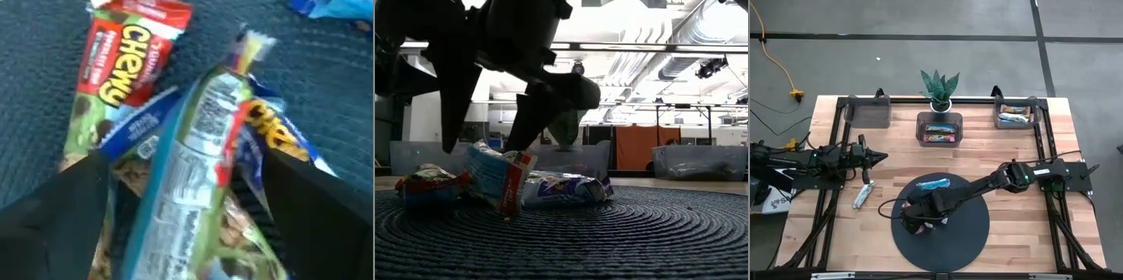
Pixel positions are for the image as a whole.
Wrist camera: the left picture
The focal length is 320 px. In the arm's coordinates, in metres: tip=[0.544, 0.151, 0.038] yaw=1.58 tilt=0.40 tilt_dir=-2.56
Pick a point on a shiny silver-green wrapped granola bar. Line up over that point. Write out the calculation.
Shiny silver-green wrapped granola bar: at (208, 150)
Going straight down, the gripper lands at: (187, 161)
Error right in the image ≈ 0.008 m
Error up in the image ≈ 0.005 m
Image right, in the arm's axes = (cos(yaw), sin(yaw)) = (cos(1.58), sin(1.58)) = (-0.009, 1.000)
Image up, in the arm's axes = (-sin(yaw), cos(yaw)) = (-1.000, -0.009)
Move = error right * image right + error up * image up = 0.008 * (-0.009, 1.000) + 0.005 * (-1.000, -0.009) = (-0.005, 0.008) m
Goal = tip + move = (0.544, 0.151) + (-0.005, 0.008) = (0.539, 0.159) m
Length of the move = sqrt((-0.005)^2 + 0.008^2) = 0.009 m
Lined up to begin with (within 0.02 m)? 0.009 < 0.02, so yes
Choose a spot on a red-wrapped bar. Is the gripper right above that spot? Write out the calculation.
Red-wrapped bar: at (121, 61)
Going straight down, the gripper lands at: (187, 161)
Error right in the image ≈ -0.028 m
Error up in the image ≈ 0.035 m
Image right, in the arm's axes = (cos(yaw), sin(yaw)) = (cos(1.58), sin(1.58)) = (-0.009, 1.000)
Image up, in the arm's axes = (-sin(yaw), cos(yaw)) = (-1.000, -0.009)
Move = error right * image right + error up * image up = -0.028 * (-0.009, 1.000) + 0.035 * (-1.000, -0.009) = (-0.035, -0.028) m
Goal = tip + move = (0.544, 0.151) + (-0.035, -0.028) = (0.509, 0.123) m
Length of the move = sqrt((-0.035)^2 + (-0.028)^2) = 0.045 m
Lined up (within 0.02 m)? 0.045 >= 0.02, so no
